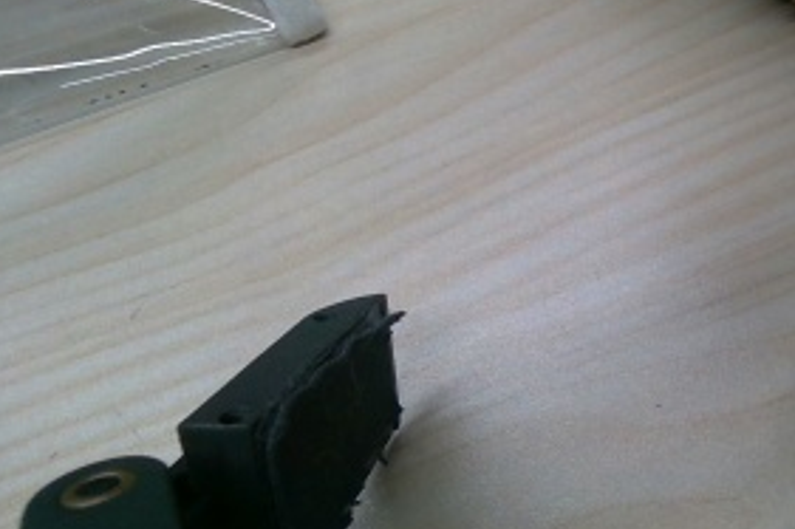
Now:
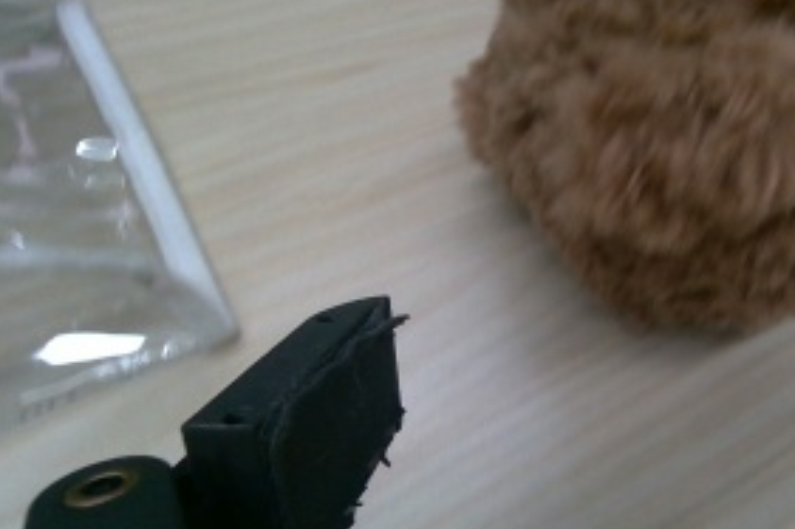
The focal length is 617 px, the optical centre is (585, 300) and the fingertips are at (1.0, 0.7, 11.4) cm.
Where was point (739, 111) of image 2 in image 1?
out of view
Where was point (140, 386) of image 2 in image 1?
[216, 76]
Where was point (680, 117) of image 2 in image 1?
out of view
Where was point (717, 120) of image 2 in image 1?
out of view
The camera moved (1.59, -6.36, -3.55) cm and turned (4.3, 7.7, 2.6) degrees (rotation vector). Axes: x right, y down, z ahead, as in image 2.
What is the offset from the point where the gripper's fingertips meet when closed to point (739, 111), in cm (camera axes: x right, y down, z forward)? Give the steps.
In image 1: out of view, so can't triangulate
Depth ≈ 12.8 cm
Right of the camera = (x − centre x) × depth / focal length = (739 − 585) × 12.8 / 617 = 3.2 cm
Down from the camera = (y − centre y) × depth / focal length = (111 − 300) × 12.8 / 617 = -3.9 cm
From the fingertips = (right, down, depth) − fingertips = (3.2, -3.9, 12.8) − (1.0, 0.7, 11.4) = (2.2, -4.6, 1.4) cm
Would closing now pinch that exact spot? no
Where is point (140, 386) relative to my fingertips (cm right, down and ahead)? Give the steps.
In image 1: (216, 76)
Lens distortion: small
Corrected for the turn = (216, 76) rotated by (-4.3, -7.7, -2.6) degrees = (94, 128)
Parallax in y = 128 − 386 = -258 px
Pixels from centre = 128 − 300 = -172 px
Depth = (focal length × move down − pixels from centre × move ahead) / parallax = (617 × (-6.36) − (-172) × (-3.55)) / (-258) = (-3924.12 − 610.6) / (-258) = -4534.72 / (-258) = 17.6 cm
Right of the camera ≈ -12.9 cm
Down from the camera ≈ 2.5 cm
From the fingertips = (right, down, depth) − fingertips = (-12.9, 2.5, 17.6) − (1.0, 0.7, 11.4) = (-13.9, 1.8, 6.2) cm
Would closing now pinch that exact spot? no
